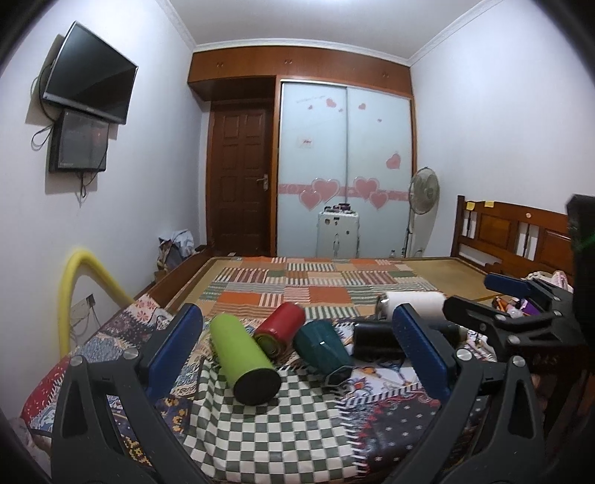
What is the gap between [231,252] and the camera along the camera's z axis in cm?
290.9

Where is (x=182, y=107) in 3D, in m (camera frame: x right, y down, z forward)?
(-1.218, -1.407, 1.909)

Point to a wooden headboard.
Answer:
(521, 238)

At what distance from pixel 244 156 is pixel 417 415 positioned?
114.04 inches

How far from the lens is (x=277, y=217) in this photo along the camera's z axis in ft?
7.516

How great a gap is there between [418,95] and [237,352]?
2781 mm

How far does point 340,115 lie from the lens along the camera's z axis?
208.5 cm

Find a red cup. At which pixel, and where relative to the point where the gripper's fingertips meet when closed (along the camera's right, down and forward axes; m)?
[281,329], offset (-0.025, 0.105, 0.210)

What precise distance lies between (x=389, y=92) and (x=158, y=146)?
2.400m

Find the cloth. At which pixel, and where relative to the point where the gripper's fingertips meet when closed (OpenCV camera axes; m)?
[268, 424], offset (-0.034, 0.183, 0.073)

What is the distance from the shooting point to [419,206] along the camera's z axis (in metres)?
1.796

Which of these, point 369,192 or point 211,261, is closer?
point 211,261

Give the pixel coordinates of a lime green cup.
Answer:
[244,355]

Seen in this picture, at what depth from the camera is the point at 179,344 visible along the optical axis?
0.269 ft

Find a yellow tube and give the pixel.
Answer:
(74, 282)

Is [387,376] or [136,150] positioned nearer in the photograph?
[387,376]

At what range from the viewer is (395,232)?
2356mm

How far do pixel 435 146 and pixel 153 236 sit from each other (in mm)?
2709

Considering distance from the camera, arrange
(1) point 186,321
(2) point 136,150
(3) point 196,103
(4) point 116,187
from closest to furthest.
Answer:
(1) point 186,321
(4) point 116,187
(2) point 136,150
(3) point 196,103

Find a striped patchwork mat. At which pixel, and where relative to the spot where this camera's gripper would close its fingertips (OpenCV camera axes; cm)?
(316,286), offset (9.2, 18.9, 95.0)

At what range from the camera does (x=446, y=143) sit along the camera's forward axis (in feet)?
5.334

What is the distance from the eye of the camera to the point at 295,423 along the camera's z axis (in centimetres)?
20.7

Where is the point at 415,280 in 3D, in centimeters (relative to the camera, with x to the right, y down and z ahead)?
(65.6, 22.7, 114.5)
